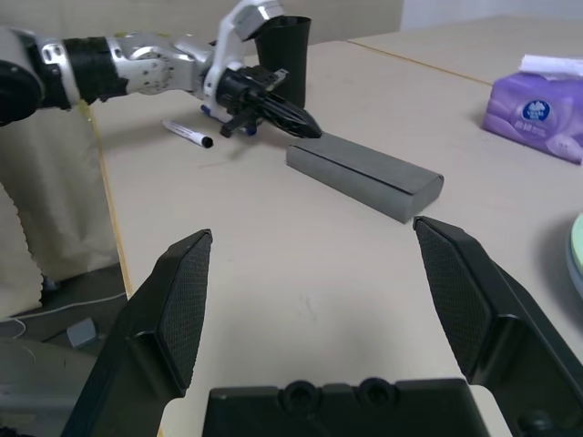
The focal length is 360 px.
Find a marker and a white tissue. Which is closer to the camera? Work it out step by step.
Marker: pixel (199, 138), depth ≈ 44.5 cm
White tissue: pixel (553, 68), depth ≈ 39.5 cm
Comparison: 39.5 < 44.5
Closer: white tissue
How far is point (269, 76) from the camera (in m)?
0.407
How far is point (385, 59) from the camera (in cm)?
71.6
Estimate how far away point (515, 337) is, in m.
0.076
